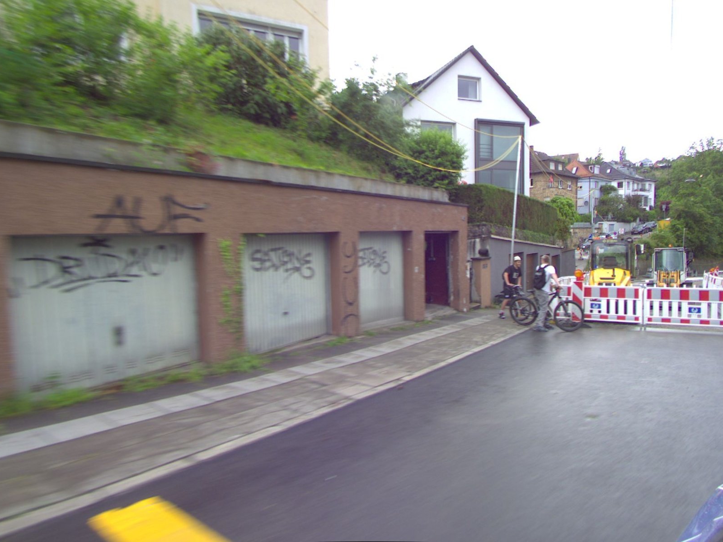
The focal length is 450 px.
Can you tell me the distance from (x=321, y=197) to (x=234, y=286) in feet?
7.74

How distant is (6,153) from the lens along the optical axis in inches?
173

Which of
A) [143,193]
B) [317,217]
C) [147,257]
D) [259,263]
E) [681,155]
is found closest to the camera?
[143,193]

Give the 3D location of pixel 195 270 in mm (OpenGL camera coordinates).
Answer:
(-2359, 6, -6464)

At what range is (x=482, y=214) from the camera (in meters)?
16.5

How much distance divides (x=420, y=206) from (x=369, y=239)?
201 cm

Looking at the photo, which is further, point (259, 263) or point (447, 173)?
point (447, 173)

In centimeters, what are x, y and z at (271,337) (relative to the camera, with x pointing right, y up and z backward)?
(-153, -110, -772)

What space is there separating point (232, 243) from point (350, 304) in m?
3.03

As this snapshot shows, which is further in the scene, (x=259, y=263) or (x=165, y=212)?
(x=259, y=263)

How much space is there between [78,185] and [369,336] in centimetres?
571

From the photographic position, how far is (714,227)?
194ft

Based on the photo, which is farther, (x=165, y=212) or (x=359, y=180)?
(x=359, y=180)

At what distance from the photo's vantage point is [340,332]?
8.77 metres

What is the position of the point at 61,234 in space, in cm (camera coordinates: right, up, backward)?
(-335, 39, -510)

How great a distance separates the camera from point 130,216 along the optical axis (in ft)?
17.8

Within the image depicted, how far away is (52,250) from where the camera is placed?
16.7 feet

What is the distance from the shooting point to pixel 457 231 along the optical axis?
43.7ft

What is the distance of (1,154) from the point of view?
439 centimetres

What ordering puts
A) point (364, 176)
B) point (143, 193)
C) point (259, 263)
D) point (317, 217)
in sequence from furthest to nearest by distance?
point (364, 176) > point (317, 217) > point (259, 263) > point (143, 193)

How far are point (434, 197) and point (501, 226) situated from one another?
18.8ft

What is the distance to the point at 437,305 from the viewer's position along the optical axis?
13885 millimetres

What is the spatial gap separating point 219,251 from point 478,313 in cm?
893
